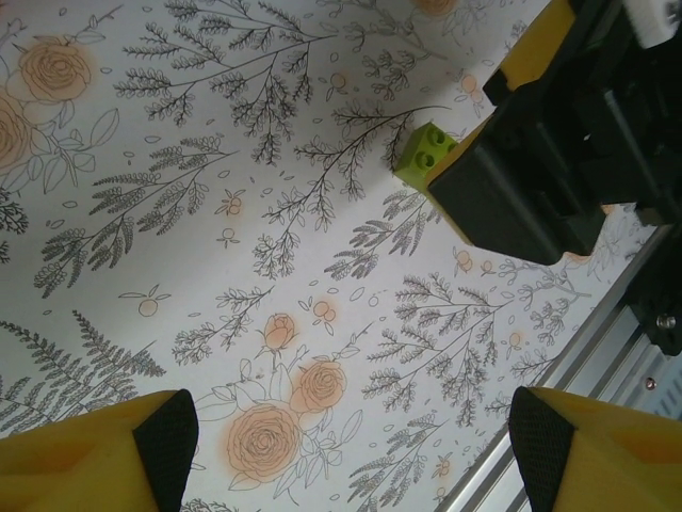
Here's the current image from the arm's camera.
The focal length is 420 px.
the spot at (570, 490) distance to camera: 7 cm.
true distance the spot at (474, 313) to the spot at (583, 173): 15 cm.
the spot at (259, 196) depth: 22 cm.
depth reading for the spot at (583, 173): 13 cm.
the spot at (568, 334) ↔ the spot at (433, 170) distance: 19 cm.
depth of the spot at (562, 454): 7 cm.
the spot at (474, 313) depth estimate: 27 cm.
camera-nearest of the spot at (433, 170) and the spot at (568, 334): The spot at (433, 170).
